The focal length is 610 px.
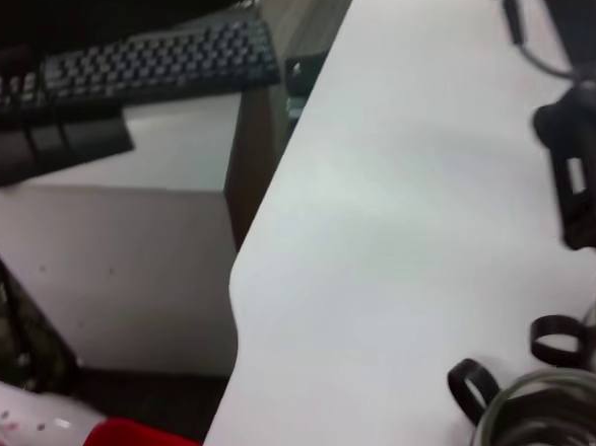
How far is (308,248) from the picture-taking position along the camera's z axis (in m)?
0.361

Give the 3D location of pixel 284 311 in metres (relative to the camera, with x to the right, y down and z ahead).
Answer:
(-0.007, 0.049, 0.336)

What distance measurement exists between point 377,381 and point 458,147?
17.1 centimetres

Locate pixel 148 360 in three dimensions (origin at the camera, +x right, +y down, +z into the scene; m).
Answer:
(-0.234, 0.216, 0.971)

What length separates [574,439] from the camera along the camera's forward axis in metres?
0.273

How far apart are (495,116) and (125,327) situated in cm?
64.8

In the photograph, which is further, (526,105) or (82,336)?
(82,336)

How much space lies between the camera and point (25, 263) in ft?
2.559

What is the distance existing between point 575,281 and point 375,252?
0.355 ft

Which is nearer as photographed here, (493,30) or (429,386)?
(429,386)

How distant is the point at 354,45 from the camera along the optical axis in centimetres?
47.3

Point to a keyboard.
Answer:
(125, 73)

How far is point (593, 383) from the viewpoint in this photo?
0.260 metres

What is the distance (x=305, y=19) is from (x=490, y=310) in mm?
1355

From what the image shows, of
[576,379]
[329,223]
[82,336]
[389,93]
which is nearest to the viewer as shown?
[576,379]

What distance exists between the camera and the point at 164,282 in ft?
2.583

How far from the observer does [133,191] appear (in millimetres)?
660

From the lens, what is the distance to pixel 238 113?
726 millimetres
